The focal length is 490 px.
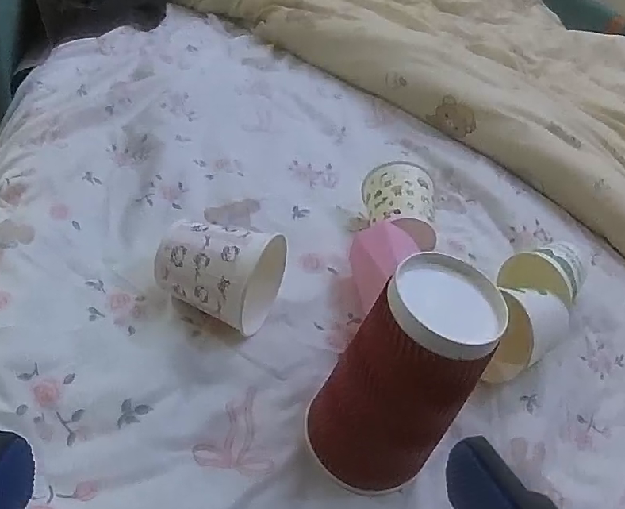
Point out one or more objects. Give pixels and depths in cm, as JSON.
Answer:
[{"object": "patterned white cup", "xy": [220, 274], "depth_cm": 29.9}, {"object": "red ribbed paper cup", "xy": [399, 381], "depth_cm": 22.0}]

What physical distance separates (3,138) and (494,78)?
0.639 metres

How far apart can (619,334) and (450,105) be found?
350 millimetres

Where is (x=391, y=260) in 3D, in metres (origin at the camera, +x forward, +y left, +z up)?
(0.349, -0.057, -0.003)

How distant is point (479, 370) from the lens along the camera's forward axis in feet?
0.708

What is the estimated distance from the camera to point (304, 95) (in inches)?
25.07

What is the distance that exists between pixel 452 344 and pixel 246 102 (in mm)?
467

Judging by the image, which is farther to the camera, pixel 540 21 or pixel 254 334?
pixel 540 21

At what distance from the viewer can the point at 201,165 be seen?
0.468 meters

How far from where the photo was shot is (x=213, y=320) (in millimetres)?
331

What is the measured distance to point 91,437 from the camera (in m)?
0.246

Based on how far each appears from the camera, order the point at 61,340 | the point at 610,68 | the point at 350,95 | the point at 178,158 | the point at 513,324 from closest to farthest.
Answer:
the point at 61,340, the point at 513,324, the point at 178,158, the point at 350,95, the point at 610,68

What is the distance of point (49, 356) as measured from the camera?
10.65 inches

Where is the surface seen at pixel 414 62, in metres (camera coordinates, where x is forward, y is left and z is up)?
(0.639, -0.148, 0.268)

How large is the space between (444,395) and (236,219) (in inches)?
10.29

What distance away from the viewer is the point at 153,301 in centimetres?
33.3

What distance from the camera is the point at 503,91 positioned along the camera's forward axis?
0.619 m

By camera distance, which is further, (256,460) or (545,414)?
(545,414)
